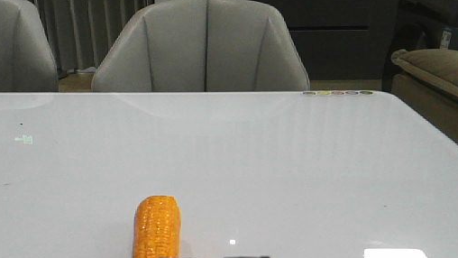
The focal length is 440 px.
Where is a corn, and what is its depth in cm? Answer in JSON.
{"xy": [154, 243], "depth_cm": 36.4}
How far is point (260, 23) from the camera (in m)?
1.00
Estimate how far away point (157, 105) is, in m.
0.83
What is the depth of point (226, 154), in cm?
62.4
